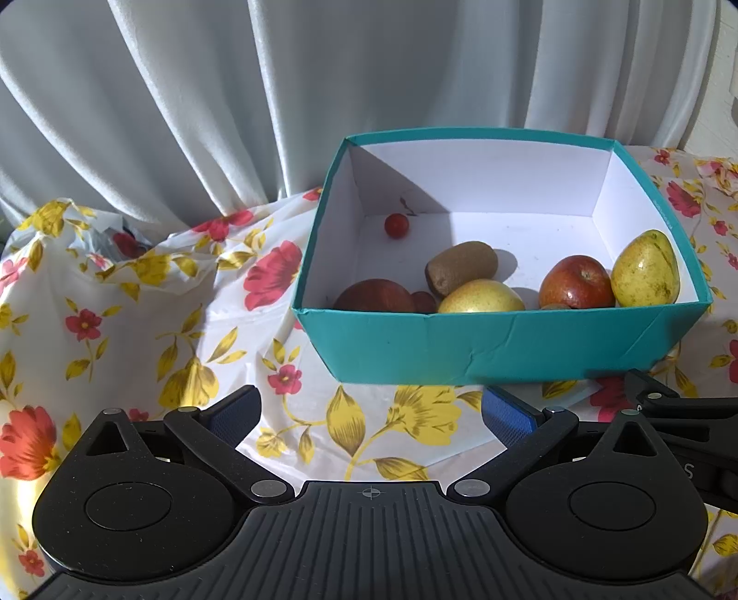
1. What distance is the flowered cloth located at (138, 323) from the camera at? (Unit: metres)
0.324 m
2. Compute the norm of the vector from the flowered cloth located at (138, 323) to point (345, 505). (Unit: metres)
0.371 m
3. Checking: how far is point (388, 445) from my camera right now? (Unit: metres)
0.247 m
